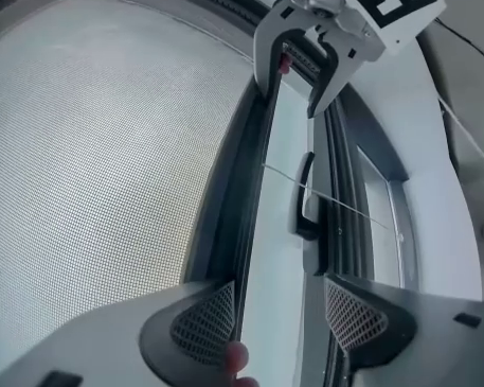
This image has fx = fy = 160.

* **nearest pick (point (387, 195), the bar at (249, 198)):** The bar at (249, 198)
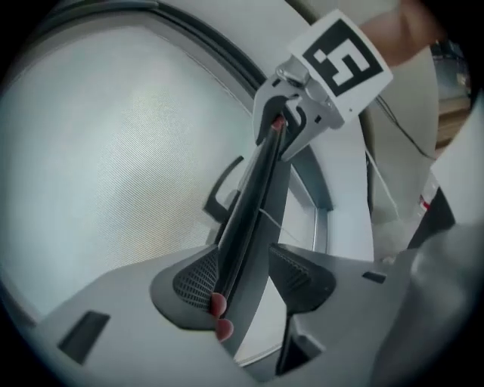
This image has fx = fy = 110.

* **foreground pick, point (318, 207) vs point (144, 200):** Point (144, 200)
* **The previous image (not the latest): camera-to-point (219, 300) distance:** 7.4 centimetres
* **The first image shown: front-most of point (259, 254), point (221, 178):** Point (221, 178)
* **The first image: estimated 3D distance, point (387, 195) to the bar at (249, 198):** 86.2 centimetres
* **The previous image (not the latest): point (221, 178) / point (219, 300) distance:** 7.6 centimetres
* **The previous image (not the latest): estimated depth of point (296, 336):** 16.5 centimetres
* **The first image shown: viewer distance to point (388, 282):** 39.6 centimetres
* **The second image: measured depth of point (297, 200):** 57.3 centimetres
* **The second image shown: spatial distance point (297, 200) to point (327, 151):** 28.4 centimetres
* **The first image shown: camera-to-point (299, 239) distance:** 22.0 centimetres
